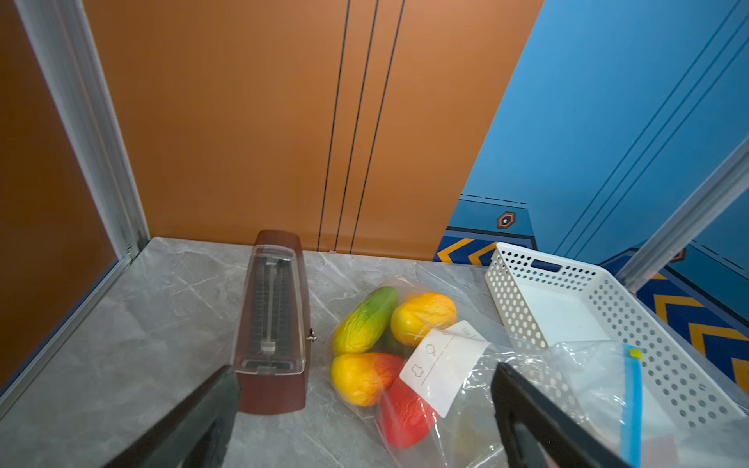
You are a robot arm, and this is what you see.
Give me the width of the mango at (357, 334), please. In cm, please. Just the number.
4.8
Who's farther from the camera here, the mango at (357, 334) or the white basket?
white basket
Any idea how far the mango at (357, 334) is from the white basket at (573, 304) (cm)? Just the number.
52.7
